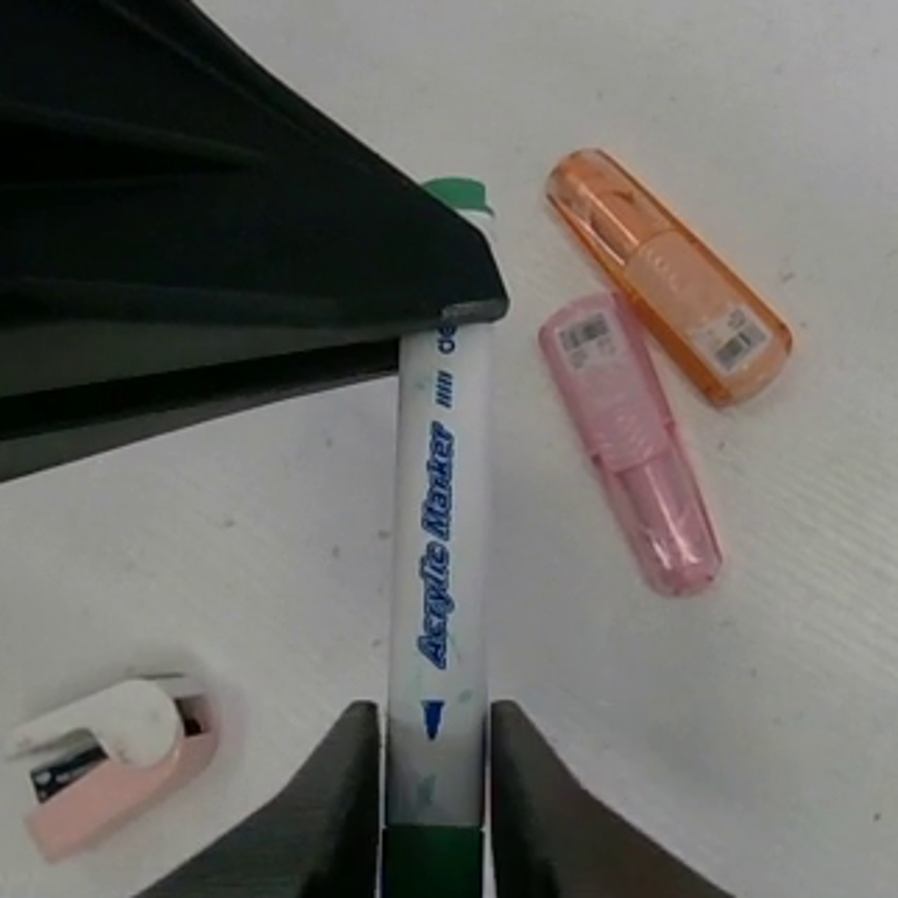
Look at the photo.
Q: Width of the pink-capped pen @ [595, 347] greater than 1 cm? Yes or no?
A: Yes
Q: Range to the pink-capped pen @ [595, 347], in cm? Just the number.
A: 30
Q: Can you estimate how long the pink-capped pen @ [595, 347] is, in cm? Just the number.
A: 8
